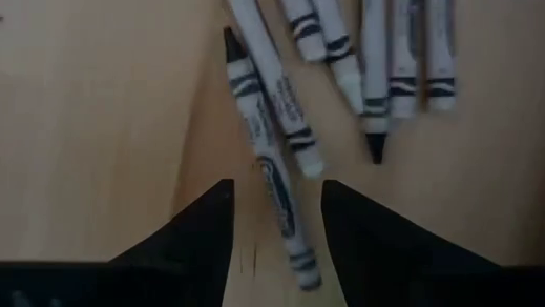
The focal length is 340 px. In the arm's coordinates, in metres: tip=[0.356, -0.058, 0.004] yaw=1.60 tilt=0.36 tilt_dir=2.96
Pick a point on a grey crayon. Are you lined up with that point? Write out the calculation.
Grey crayon: pixel (269, 160)
Where the gripper would land: (279, 195)
Error right in the image: about -0.003 m
Error up in the image: about 0.012 m
Image right, in the arm's axes = (cos(yaw), sin(yaw)) = (cos(1.60), sin(1.60)) = (-0.029, 1.000)
Image up, in the arm's axes = (-sin(yaw), cos(yaw)) = (-1.000, -0.029)
Move = error right * image right + error up * image up = -0.003 * (-0.029, 1.000) + 0.012 * (-1.000, -0.029) = (-0.012, -0.003) m
Goal = tip + move = (0.356, -0.058) + (-0.012, -0.003) = (0.344, -0.061) m
Length of the move = sqrt((-0.012)^2 + (-0.003)^2) = 0.012 m
Lined up (within 0.02 m)? 0.012 < 0.02, so yes
